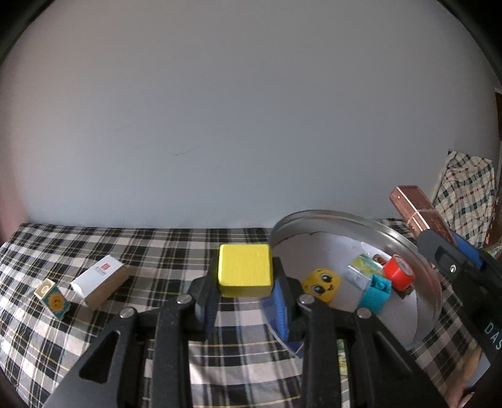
In a copy of this image mirrored left-to-right, is the red tape roll @ x=398, y=271 to the right or left of the yellow smiley toy @ x=321, y=284?
A. right B. left
=> B
If the yellow smiley toy @ x=321, y=284 is nudged a bit to the left in the camera view, does the horizontal gap between it and the red tape roll @ x=398, y=271 shrink?
A. no B. yes
=> A
